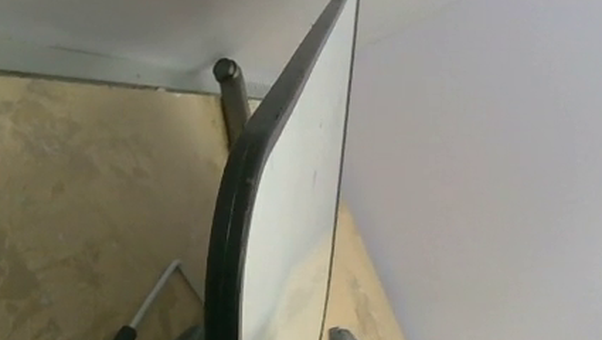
the spot at pixel <441, 187> distance to camera: 90.3 cm
measured depth of the spot at pixel <377, 131>: 92.5 cm
far object the spot at pixel <87, 220> vs the spot at pixel <152, 142>: the spot at pixel <152, 142>
greater camera distance (the spot at pixel <550, 162>, the spot at pixel <233, 139>): the spot at pixel <550, 162>
the spot at pixel <480, 213> camera range: 88.9 cm
